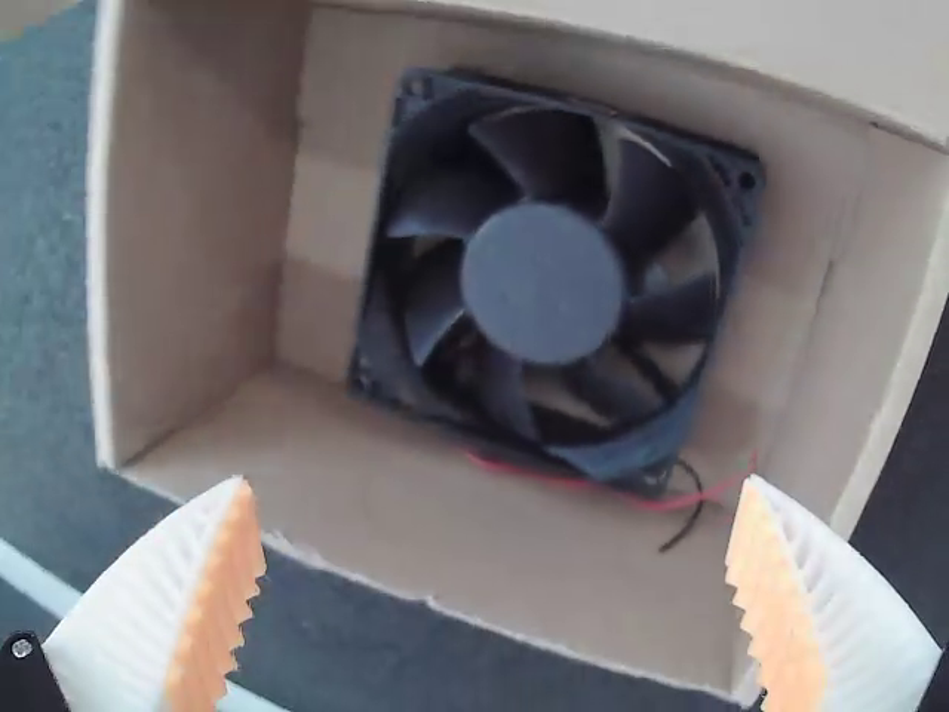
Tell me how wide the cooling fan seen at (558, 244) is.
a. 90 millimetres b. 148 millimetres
a
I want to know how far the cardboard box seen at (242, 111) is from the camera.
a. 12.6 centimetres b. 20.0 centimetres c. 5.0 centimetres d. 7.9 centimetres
b
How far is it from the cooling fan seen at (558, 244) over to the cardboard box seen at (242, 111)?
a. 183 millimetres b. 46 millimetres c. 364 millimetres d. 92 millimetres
d
